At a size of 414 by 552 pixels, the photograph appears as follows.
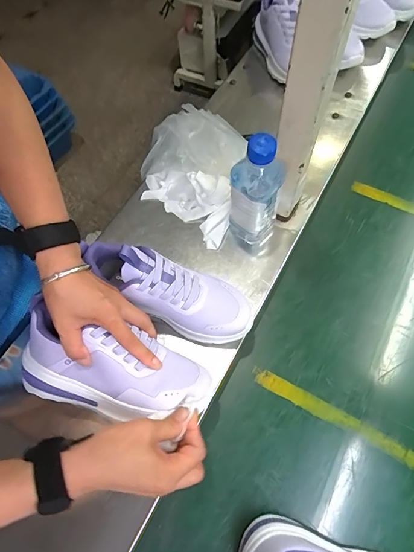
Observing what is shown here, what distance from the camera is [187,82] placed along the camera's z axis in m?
1.57

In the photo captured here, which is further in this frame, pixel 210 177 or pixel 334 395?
pixel 210 177

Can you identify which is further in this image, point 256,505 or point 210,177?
point 210,177

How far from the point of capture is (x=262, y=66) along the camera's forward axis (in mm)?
679

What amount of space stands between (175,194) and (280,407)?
34.3 cm

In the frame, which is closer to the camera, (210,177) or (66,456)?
(66,456)

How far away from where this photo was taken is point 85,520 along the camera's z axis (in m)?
0.36

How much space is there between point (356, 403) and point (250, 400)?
132mm

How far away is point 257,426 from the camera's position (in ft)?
1.36

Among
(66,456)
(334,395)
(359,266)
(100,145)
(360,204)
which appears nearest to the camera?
(66,456)

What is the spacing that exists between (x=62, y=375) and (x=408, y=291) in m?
0.46

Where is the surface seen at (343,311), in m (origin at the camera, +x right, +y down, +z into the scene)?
(0.188, 0.050, 0.474)

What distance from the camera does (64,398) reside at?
0.37 meters

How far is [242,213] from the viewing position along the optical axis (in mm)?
458

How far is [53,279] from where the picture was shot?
340mm

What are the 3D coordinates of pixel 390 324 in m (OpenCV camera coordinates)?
(0.249, 0.066, 0.466)

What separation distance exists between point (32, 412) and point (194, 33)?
150.7 centimetres

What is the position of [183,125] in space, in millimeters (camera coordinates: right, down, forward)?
(-37, -240, 549)

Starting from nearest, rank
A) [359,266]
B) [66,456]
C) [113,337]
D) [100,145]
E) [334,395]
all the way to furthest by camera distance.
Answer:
[66,456]
[113,337]
[334,395]
[359,266]
[100,145]

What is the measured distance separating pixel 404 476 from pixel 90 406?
0.36m

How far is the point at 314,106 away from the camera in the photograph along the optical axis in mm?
341

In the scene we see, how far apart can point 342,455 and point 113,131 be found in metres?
1.58

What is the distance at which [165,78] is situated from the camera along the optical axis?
5.640ft
